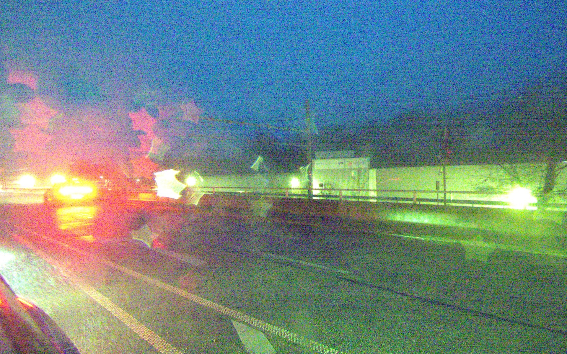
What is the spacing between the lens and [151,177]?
69146 millimetres

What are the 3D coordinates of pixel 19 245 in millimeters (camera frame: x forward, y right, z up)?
(6980, -6156, -1606)

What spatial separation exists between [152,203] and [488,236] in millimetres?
15813

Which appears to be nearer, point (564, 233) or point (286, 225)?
point (564, 233)

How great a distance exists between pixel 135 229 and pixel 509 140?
26.7 meters

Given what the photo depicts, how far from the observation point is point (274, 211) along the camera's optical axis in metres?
10.7

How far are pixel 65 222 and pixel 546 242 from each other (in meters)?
14.5

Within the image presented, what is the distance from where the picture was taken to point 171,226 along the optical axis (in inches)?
391

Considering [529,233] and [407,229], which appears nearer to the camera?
[529,233]

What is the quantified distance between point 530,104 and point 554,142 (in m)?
3.62

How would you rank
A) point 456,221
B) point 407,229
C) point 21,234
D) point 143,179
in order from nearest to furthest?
point 456,221, point 407,229, point 21,234, point 143,179

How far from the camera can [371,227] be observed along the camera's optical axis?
8.16 meters

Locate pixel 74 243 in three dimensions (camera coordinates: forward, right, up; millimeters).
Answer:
(7146, -4957, -1584)

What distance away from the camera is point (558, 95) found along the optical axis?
2320 cm

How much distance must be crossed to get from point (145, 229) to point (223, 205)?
12.7 feet

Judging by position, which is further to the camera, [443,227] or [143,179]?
[143,179]

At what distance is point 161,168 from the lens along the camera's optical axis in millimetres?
70866

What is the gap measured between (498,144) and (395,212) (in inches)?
824

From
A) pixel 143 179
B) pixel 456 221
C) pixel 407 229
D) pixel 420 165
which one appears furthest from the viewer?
pixel 143 179

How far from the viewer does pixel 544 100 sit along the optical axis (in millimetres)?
22527

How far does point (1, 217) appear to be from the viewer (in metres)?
13.4

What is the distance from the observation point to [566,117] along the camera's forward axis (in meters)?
25.4

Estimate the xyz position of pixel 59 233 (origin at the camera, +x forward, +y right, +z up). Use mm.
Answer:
(8701, -6475, -1644)
